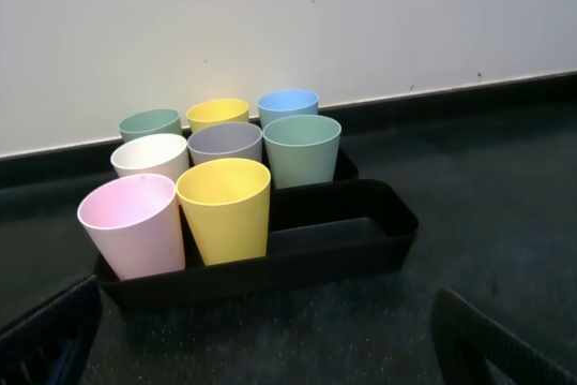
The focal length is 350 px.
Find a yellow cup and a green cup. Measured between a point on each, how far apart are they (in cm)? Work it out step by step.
Yellow cup: pixel (223, 187), depth: about 31.4 cm
Green cup: pixel (301, 136), depth: about 40.6 cm
Gap in the image plane: about 10.4 cm
Depth gap = 40.6 - 31.4 = 9.2 cm
Straight-line distance = sqrt(gap in the image plane^2 + depth gap^2) = sqrt(10.4^2 + 9.2^2) = 13.9 cm
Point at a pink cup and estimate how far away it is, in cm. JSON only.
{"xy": [127, 213], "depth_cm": 30.9}
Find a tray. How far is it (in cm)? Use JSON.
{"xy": [344, 224], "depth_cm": 35.7}
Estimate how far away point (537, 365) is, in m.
0.063
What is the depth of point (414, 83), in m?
0.552
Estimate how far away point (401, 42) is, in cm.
51.5
